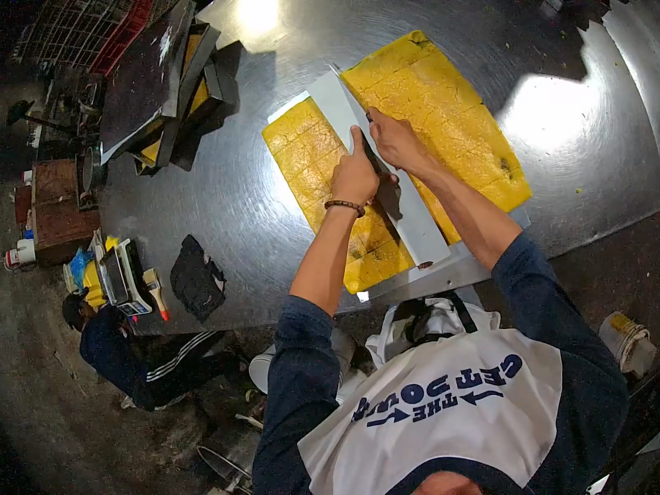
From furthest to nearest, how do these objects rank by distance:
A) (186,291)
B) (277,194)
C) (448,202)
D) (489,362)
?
(186,291) → (277,194) → (448,202) → (489,362)

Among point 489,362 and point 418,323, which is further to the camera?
point 418,323

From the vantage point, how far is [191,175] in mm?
667

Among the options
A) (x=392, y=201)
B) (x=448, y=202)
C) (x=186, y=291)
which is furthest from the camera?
(x=186, y=291)

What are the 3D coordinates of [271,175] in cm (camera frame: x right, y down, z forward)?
(-14.1, -17.1, 57.9)

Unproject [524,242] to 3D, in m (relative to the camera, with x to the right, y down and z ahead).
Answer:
(0.402, -0.011, 0.413)

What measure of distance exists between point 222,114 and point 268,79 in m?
0.155

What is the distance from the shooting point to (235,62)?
536 millimetres

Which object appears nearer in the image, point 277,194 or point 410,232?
point 410,232

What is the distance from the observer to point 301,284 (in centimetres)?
34.3

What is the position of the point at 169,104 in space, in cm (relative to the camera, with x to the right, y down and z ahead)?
(-39.7, -34.2, 44.9)

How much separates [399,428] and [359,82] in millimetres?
568

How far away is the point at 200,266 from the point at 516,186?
842 millimetres

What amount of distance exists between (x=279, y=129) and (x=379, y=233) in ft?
1.022

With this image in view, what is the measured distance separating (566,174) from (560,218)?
0.329 feet

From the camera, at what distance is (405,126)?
347 millimetres

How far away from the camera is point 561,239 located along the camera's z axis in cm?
37.3

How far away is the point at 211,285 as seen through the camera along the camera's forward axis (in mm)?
704

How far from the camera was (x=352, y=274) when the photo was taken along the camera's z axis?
1.695 ft

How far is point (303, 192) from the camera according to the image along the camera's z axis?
0.522 meters

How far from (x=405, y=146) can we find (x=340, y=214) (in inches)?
5.52

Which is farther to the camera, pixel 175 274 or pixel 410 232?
pixel 175 274

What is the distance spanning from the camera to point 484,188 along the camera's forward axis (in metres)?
0.401
